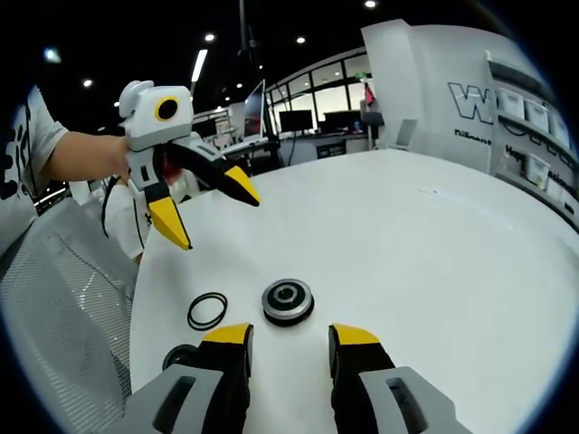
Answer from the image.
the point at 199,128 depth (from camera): 2.87 m
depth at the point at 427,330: 0.11 m
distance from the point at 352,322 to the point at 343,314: 0.01 m
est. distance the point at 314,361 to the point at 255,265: 0.13 m
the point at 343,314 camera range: 0.15 m
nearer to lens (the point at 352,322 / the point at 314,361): The point at 314,361
